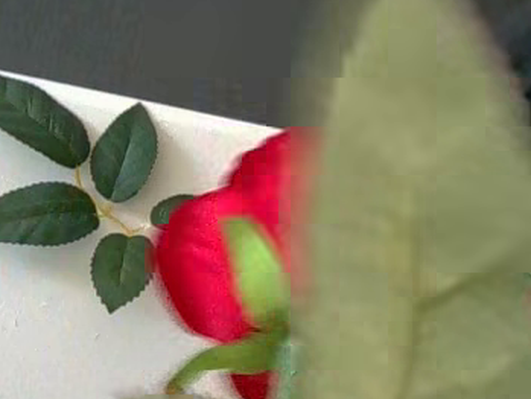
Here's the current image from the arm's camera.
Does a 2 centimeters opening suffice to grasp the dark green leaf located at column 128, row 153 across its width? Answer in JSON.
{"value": false}
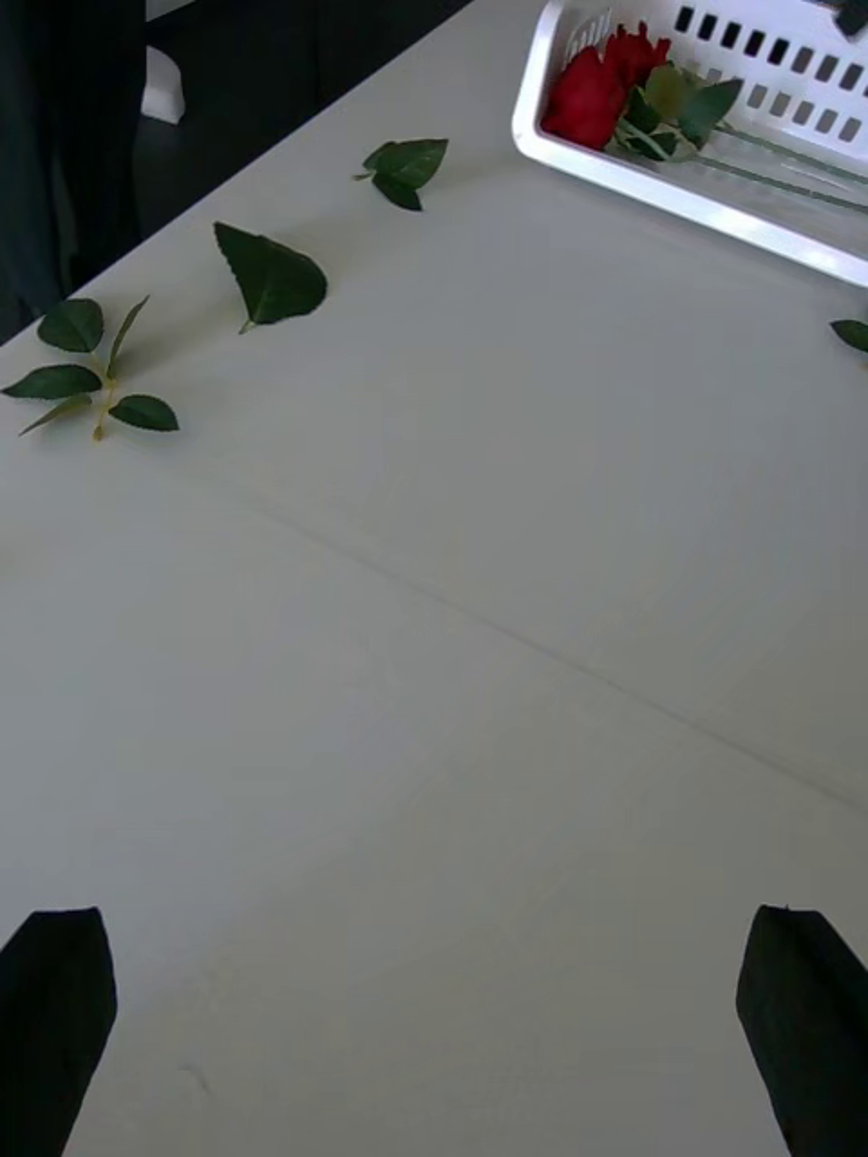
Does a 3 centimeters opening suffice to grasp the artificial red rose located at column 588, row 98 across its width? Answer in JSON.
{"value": false}
